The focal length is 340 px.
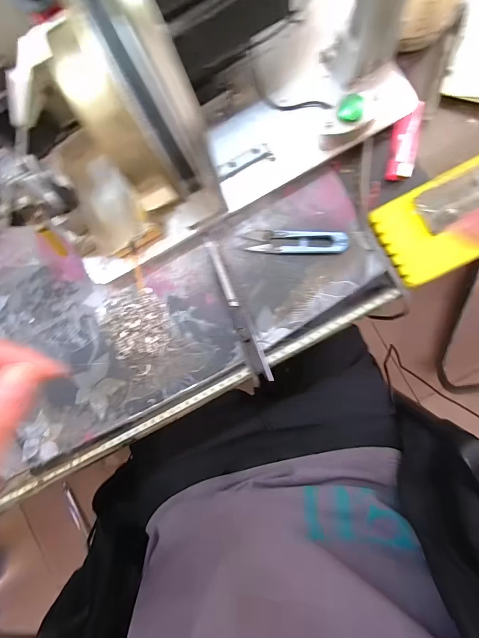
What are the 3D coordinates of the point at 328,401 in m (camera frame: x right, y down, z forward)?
(0.116, 0.109, 0.448)

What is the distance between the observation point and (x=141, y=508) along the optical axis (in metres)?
0.492

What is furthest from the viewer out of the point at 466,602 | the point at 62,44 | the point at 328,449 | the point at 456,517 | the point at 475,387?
the point at 475,387

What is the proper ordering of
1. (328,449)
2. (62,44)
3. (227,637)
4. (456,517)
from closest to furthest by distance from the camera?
(62,44)
(227,637)
(456,517)
(328,449)

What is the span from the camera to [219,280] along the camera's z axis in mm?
343

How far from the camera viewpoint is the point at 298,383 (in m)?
0.464

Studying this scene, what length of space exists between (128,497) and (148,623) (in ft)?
0.660

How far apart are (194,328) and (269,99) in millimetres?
237

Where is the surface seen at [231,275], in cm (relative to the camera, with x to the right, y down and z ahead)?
(-0.8, -4.3, 34.5)

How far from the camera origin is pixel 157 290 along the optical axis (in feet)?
1.171

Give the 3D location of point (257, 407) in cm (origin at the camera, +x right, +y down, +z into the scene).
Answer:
(2.5, 12.4, 47.7)

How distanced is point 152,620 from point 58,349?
0.285 metres

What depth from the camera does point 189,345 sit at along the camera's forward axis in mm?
353

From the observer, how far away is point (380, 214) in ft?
1.067

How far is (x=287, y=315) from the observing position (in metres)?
0.340

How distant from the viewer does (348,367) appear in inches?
17.73

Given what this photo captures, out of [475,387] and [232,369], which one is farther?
[475,387]

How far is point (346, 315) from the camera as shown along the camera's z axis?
0.337 m

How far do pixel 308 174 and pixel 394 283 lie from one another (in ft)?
0.447

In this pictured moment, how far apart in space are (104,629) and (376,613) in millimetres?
265

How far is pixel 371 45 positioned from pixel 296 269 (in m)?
0.196

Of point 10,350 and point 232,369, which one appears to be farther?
point 232,369

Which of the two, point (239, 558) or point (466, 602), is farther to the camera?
point (239, 558)
